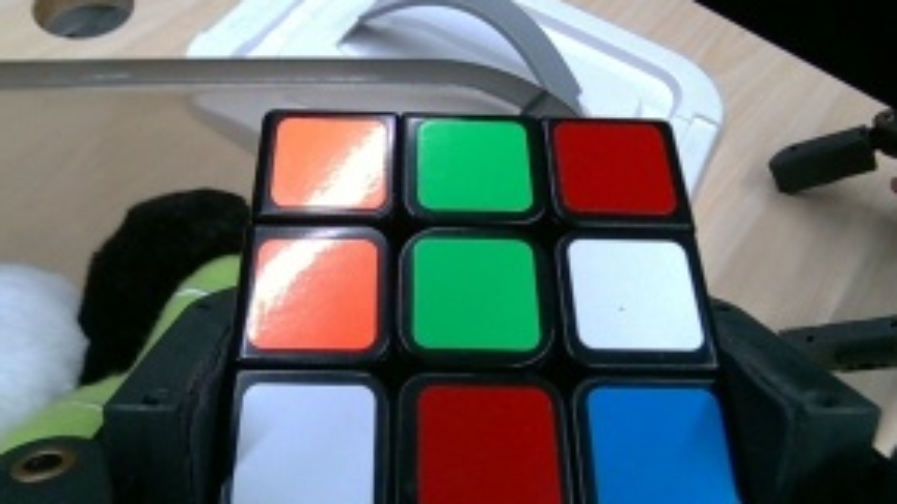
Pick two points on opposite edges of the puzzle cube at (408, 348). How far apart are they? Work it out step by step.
True size ≈ 6.0 cm
Edge pixels: (235, 348), (714, 348)
Size in pixels = 714 - 235 = 479 px
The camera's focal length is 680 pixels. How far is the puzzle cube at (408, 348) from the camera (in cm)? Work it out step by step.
Depth = focal length × true size / size in pixels = 680 × 6.0 / 479 = 8.5 cm
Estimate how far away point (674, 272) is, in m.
0.089
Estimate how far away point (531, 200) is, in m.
0.094
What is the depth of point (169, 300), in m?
0.152
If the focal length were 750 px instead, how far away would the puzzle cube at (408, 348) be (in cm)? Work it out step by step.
Depth = focal length × true size / size in pixels = 750 × 6.0 / 479 = 9.4 cm
